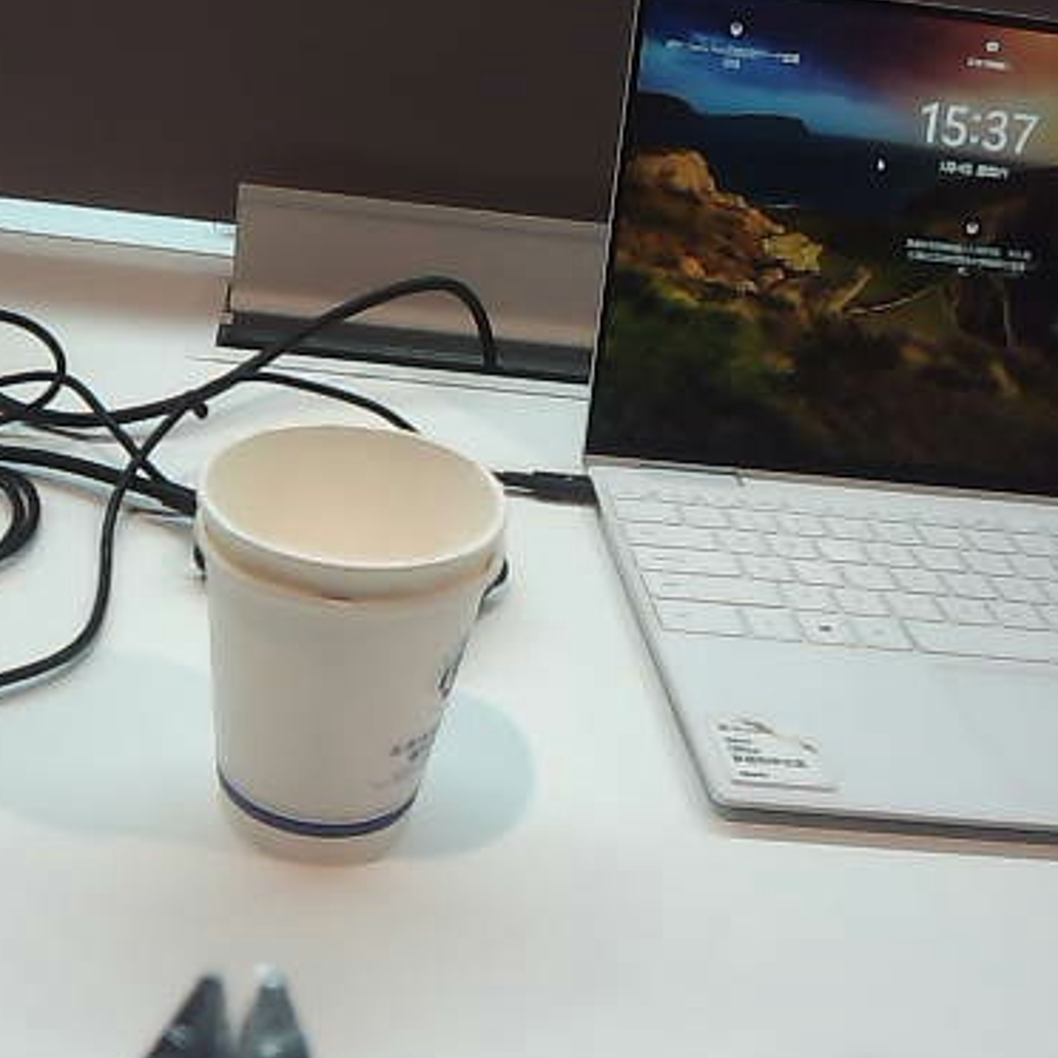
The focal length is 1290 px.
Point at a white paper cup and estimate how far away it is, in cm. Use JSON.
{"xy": [345, 635], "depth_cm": 28.5}
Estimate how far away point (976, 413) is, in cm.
55.0
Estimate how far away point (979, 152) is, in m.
0.54
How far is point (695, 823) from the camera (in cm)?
35.8
